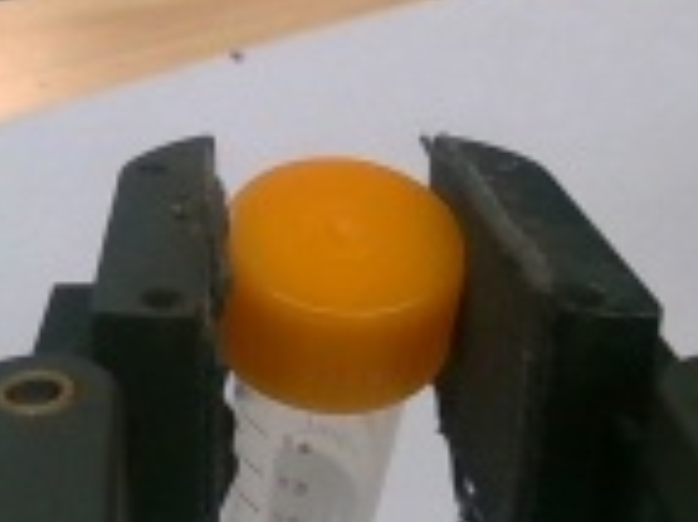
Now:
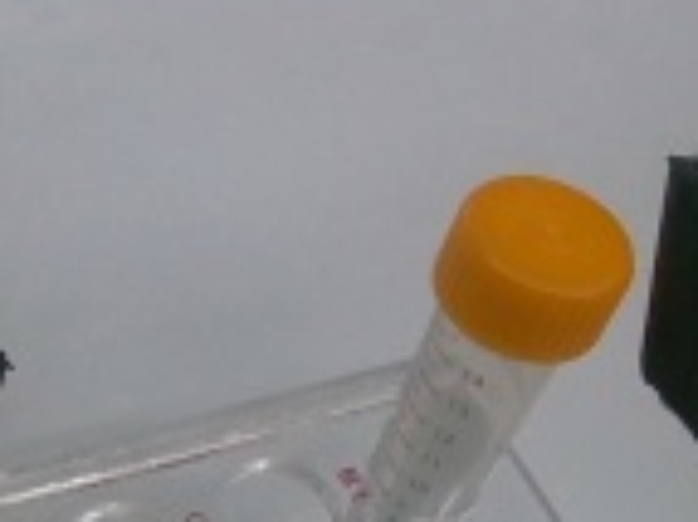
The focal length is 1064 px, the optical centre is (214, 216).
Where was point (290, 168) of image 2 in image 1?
hidden
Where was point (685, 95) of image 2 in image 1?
[587, 179]
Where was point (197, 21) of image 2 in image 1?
[91, 163]
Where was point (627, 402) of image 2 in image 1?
out of view
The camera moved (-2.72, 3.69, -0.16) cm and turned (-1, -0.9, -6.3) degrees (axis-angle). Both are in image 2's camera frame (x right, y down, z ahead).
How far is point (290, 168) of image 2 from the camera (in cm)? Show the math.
In image 1: hidden, so can't triangulate
Depth ≈ 30.6 cm
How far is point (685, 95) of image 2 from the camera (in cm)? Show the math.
In image 1: (587, 179)
Lens distortion: small
Corrected for the turn = (587, 179) rotated by (1, 0.9, 6.3) degrees = (609, 203)
Parallax in y = 203 − 95 = 108 px
Pixels from centre = 203 − 216 = -13 px
Depth = (focal length × move down − pixels from centre × move ahead) ÷ parallax = (1064 × 3.69 − (-13) × (-0.16)) ÷ 108 = (3926.16 − 2.08) ÷ 108 = 3924.08 ÷ 108 = 36.3 cm
